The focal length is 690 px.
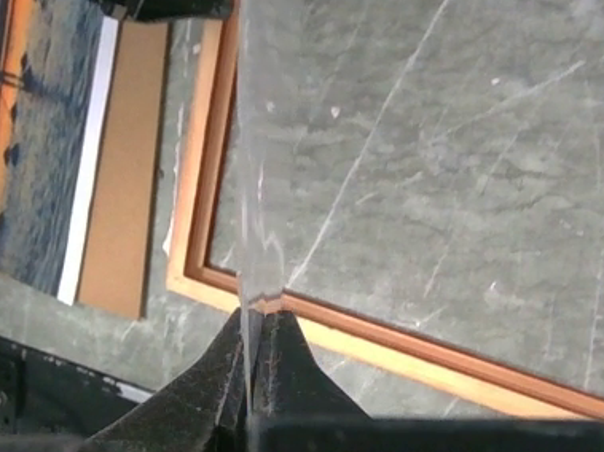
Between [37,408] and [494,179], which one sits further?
[37,408]

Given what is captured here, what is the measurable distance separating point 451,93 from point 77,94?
0.934 ft

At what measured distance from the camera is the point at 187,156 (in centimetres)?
47.1

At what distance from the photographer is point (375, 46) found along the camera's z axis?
418 mm

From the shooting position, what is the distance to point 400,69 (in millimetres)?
412

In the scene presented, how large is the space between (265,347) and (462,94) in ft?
1.036

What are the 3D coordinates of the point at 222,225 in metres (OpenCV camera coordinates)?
(-0.055, -0.001, 0.481)

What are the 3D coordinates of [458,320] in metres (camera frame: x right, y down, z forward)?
(0.093, 0.057, 0.413)

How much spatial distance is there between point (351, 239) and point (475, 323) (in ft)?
0.300

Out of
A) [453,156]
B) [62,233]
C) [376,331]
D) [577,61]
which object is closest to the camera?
[577,61]

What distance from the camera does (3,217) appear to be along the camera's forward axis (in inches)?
22.53

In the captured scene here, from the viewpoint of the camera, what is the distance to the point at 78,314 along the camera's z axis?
0.549 m

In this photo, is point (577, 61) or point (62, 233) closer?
point (577, 61)

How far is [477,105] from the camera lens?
395 millimetres

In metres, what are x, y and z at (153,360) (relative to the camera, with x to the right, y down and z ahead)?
(-0.112, 0.102, 0.521)

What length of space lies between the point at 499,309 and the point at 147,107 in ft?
0.910

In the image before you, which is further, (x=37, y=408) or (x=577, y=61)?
(x=37, y=408)

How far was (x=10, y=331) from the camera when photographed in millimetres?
588

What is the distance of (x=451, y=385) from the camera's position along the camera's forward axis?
413 mm

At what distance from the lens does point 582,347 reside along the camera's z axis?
38.3 cm

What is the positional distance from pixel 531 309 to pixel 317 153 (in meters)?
0.160

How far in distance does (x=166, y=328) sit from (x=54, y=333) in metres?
0.116

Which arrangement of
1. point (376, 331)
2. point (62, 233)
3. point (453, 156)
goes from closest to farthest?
point (453, 156), point (376, 331), point (62, 233)
